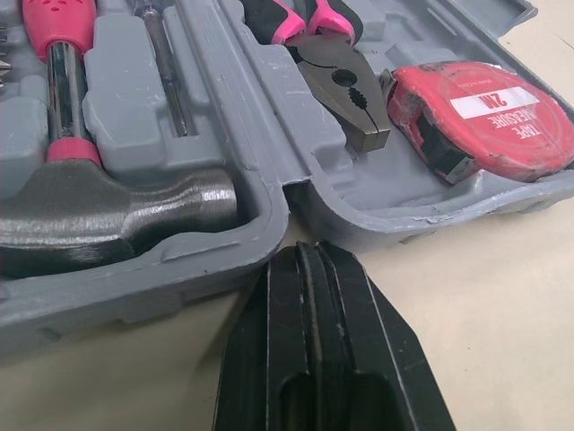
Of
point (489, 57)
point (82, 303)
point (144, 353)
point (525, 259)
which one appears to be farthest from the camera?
point (489, 57)

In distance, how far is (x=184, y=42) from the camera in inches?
4.49

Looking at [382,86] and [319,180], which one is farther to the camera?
[382,86]

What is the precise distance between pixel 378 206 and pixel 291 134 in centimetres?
3.5

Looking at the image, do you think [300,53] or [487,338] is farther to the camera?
[300,53]

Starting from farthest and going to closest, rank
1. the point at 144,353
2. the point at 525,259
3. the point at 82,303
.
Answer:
the point at 525,259 → the point at 144,353 → the point at 82,303

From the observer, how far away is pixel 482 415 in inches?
3.25

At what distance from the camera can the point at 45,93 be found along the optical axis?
0.321 feet

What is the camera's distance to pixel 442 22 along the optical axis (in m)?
0.164

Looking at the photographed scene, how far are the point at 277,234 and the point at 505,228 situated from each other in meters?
0.086

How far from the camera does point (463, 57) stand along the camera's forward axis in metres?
0.158

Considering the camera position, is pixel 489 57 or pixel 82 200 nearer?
pixel 82 200

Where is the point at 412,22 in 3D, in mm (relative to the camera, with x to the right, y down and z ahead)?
(61, -96, 170)

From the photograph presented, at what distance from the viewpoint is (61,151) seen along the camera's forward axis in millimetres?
80

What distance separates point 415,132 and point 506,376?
2.97 inches

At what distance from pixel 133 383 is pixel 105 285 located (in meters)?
0.029

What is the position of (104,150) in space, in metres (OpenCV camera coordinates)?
(-0.044, -0.016, 0.084)

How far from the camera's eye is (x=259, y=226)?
0.251 feet

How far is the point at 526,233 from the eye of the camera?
11.7 cm

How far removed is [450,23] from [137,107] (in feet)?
0.488

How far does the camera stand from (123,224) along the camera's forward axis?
72 millimetres

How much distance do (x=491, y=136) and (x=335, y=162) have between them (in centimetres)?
4.8

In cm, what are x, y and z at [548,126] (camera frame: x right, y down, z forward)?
(8.5, -3.0, 11.3)
